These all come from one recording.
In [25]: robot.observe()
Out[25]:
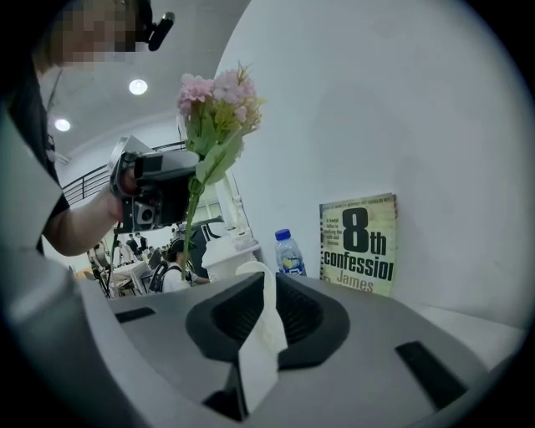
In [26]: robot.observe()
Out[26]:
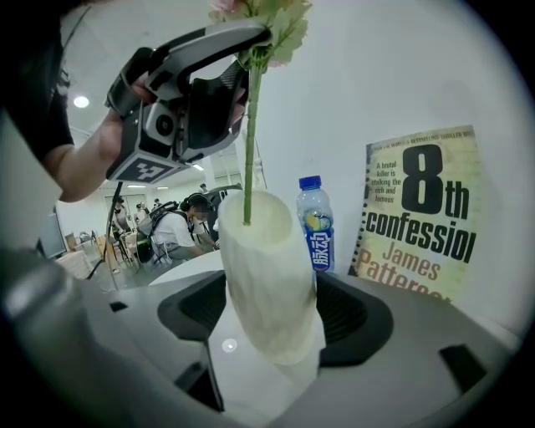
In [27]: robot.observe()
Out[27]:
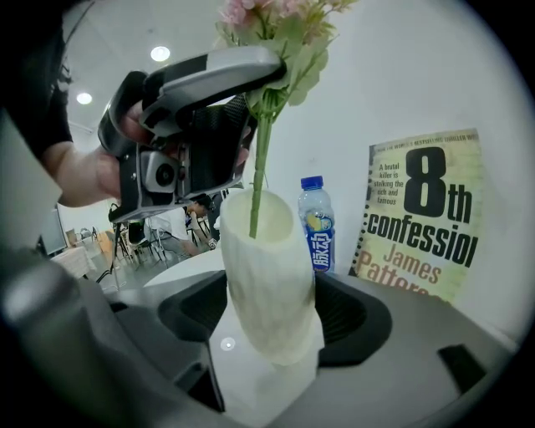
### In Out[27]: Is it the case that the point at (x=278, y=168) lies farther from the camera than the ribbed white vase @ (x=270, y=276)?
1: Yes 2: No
1

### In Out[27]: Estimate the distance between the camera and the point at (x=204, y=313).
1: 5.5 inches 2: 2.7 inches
2

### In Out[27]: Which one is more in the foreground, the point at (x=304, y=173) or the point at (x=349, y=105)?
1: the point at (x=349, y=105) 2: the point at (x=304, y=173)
1

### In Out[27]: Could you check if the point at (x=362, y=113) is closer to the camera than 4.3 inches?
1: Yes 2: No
2

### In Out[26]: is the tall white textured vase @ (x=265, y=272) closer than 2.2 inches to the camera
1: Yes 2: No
2

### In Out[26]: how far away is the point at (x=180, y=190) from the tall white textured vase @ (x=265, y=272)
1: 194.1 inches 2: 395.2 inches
1

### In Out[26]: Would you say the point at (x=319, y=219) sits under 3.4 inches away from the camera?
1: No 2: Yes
1

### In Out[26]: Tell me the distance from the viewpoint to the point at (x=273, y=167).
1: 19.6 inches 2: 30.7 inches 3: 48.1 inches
2

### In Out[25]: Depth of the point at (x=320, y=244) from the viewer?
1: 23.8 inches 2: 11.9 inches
2

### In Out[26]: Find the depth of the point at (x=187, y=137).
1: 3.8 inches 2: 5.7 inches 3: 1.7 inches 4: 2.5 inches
1

